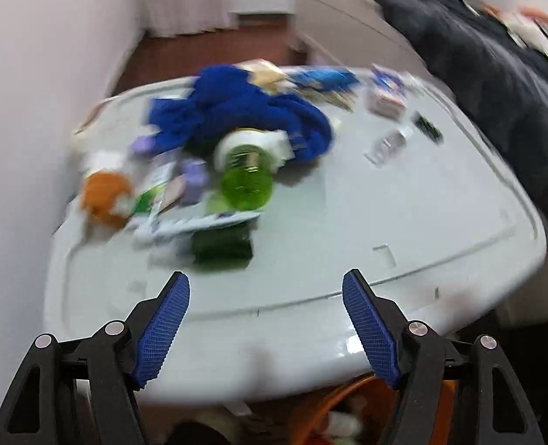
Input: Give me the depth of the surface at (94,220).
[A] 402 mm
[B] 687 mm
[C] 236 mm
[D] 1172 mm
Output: C
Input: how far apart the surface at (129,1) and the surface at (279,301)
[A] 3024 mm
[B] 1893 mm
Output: B
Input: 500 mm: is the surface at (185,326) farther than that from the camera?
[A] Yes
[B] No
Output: B
